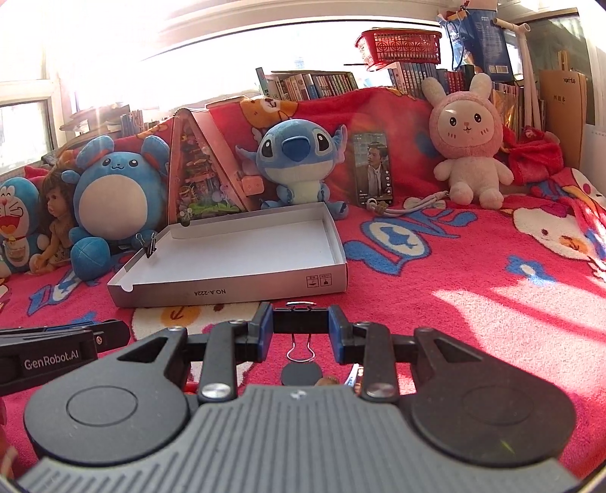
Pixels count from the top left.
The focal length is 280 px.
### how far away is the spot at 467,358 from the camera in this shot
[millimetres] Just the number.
68

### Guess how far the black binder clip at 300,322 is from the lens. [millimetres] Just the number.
135

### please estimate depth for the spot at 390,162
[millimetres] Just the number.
564

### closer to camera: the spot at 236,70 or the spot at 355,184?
spot at 355,184

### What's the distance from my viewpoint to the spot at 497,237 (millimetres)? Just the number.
364

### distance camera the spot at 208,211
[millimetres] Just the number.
516

